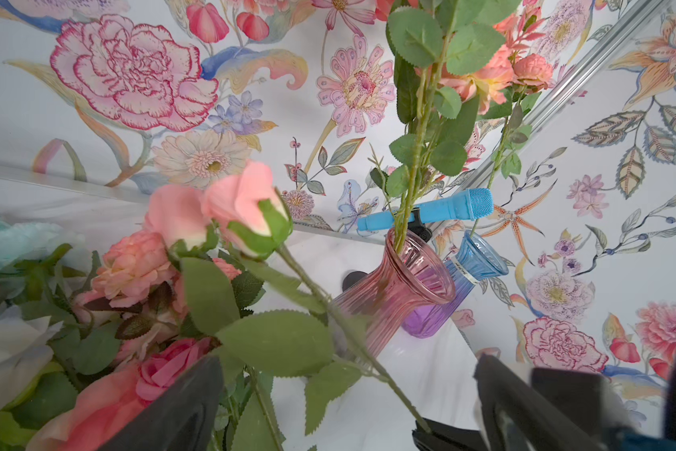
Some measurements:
An instruction says 'move ___ from the blue microphone at (x=469, y=204) to reach the stem at (x=283, y=251)' in the camera's view. Which word would make it wrong, right or left? Answer in JSON.
Answer:
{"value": "right"}
If a robot asked for the item further right, in the camera's view, chose wrongly, which did it take, the stem at (x=283, y=251) or the bloom at (x=123, y=63)? Answer in JSON.
Answer:
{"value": "the bloom"}
Would you need to add to the blue microphone at (x=469, y=204)'s x-coordinate to reach the centre's x? Answer in JSON.
Answer:
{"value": "no"}
Which is safer from a crop that removes the top part of the photo, the stem at (x=283, y=251) or the bloom at (x=123, y=63)? Answer in JSON.
Answer:
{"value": "the stem"}
After applying np.flipud to the image, which would appear higher, the blue microphone at (x=469, y=204) or the bloom at (x=123, y=63)? Answer in JSON.
Answer:
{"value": "the blue microphone"}
If the bloom at (x=123, y=63) gets picked up only if it is not farther from the camera than the stem at (x=283, y=251), does the bloom at (x=123, y=63) get picked up? Answer in JSON.
Answer:
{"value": "no"}
